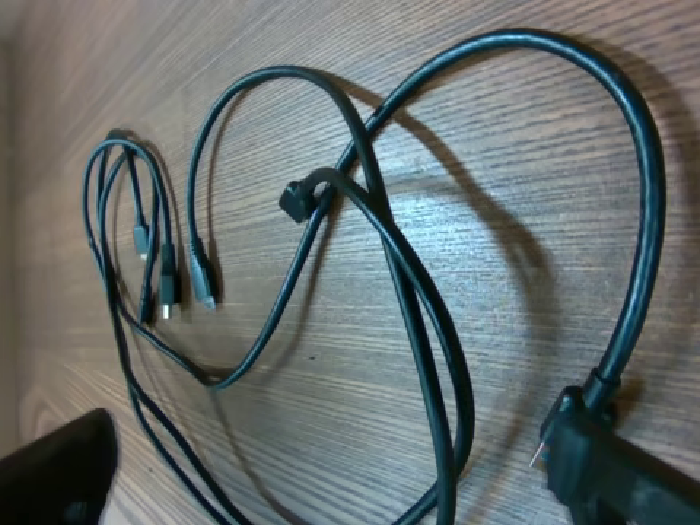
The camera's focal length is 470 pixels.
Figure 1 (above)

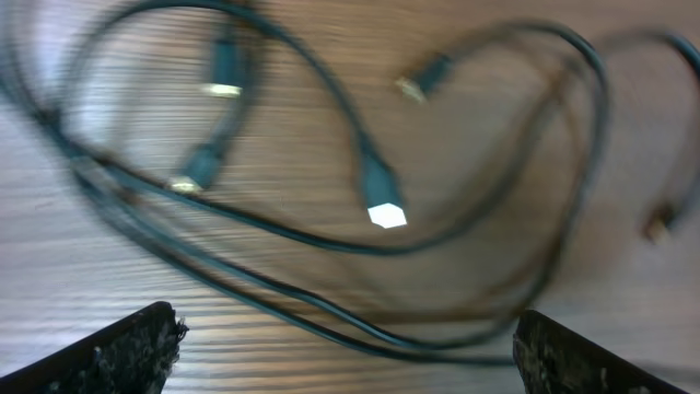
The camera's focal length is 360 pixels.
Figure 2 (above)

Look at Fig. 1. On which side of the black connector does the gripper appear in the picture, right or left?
Right.
